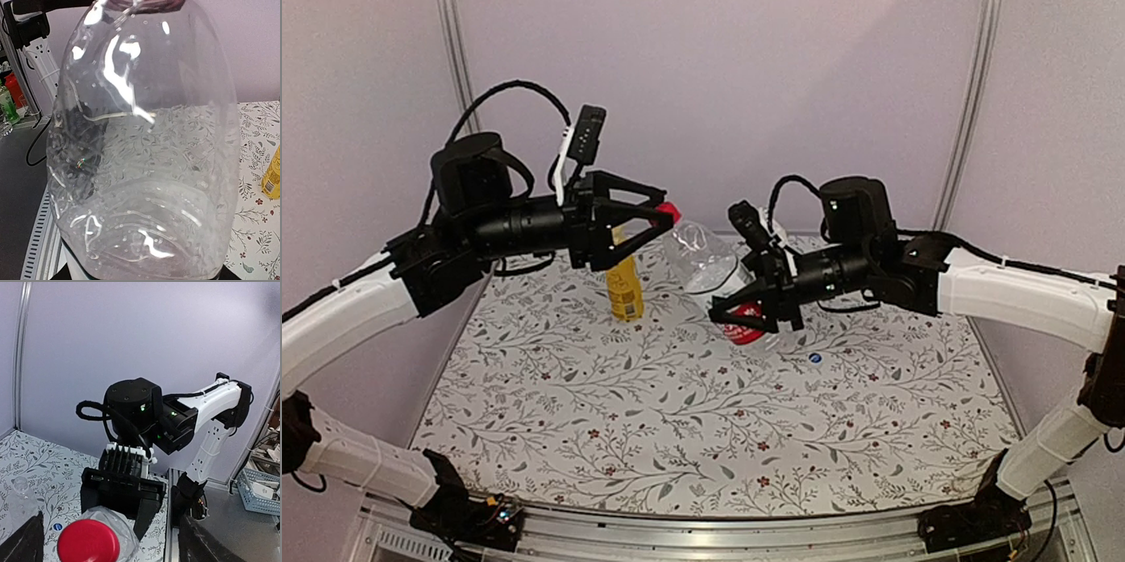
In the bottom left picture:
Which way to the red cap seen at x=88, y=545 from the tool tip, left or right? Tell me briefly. Easy: left.
